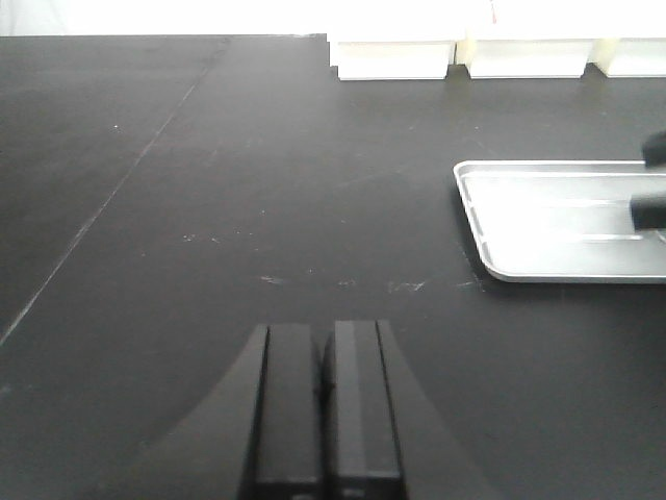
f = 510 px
**From where this photo was taken, how far away is the tray at x=562, y=223? Roughly is fine.**
370 mm

**What's the distance from my viewpoint to the spot at x=450, y=390? Roughly is fine.**
264 mm

**Looking at this photo, what's the depth of the spot at x=641, y=180? Roughly is fine.**
413 mm

**Which is nearer in depth, the spot at x=355, y=429 or the bare bench at x=209, y=208?**
The spot at x=355, y=429

**Which has more distance from the camera: the spot at x=92, y=451 or the spot at x=100, y=186?**
The spot at x=100, y=186

**Give me the range from the camera to the spot at x=562, y=426. Roughly is fine.**
246 mm

**If I'm looking through this camera, how far away is the spot at x=551, y=392? Roughly is fine.**
261 mm

